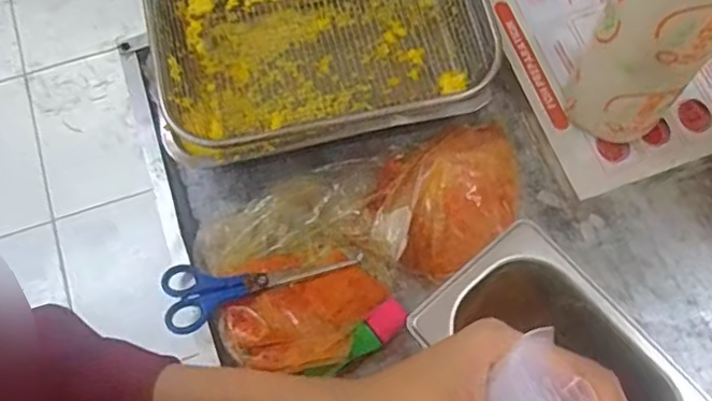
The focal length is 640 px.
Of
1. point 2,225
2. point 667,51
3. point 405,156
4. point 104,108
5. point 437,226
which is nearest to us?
point 667,51

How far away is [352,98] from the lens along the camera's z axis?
609 millimetres

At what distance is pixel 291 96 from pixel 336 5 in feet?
0.336

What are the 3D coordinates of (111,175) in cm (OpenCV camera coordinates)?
(-55.4, -5.3, 149.6)

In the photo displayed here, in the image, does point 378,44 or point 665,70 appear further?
point 378,44

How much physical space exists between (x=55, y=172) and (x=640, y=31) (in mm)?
1361

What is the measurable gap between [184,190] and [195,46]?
0.447 ft

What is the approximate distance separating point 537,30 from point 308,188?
28.5cm

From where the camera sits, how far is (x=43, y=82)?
5.219 feet

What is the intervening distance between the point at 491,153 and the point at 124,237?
44.93 inches

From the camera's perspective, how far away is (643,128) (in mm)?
567

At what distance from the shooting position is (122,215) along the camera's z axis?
4.883ft

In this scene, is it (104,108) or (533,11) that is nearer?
(533,11)

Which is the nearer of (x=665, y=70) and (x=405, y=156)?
(x=665, y=70)

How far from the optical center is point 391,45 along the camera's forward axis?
2.049 feet

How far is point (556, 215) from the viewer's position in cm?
55.9

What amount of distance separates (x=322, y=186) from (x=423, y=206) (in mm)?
92

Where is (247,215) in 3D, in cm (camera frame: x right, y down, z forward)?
(-9.4, 1.4, 56.9)

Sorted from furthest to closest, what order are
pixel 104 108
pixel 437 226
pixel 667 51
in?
pixel 104 108, pixel 437 226, pixel 667 51

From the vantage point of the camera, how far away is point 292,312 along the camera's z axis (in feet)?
1.722

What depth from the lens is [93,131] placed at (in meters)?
1.496

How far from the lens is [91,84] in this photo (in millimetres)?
1557

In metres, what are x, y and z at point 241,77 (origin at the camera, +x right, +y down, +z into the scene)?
(-0.106, -0.113, 0.616)
